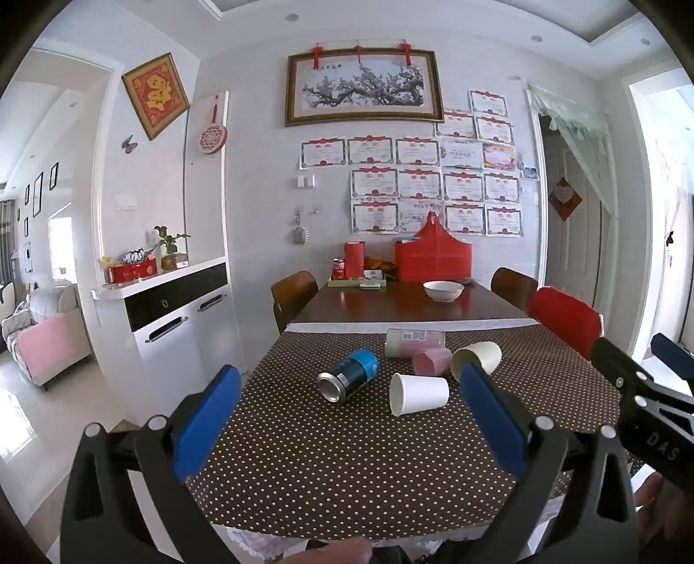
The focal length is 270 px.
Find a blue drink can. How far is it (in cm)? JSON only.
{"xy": [349, 380], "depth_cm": 44.3}
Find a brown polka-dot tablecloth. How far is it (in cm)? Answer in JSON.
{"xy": [347, 456], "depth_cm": 32.8}
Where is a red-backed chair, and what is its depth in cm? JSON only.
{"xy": [564, 319], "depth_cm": 70.9}
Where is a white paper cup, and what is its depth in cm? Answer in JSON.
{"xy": [419, 394], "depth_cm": 38.9}
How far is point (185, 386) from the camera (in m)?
1.136
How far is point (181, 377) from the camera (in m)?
1.111
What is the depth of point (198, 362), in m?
1.281
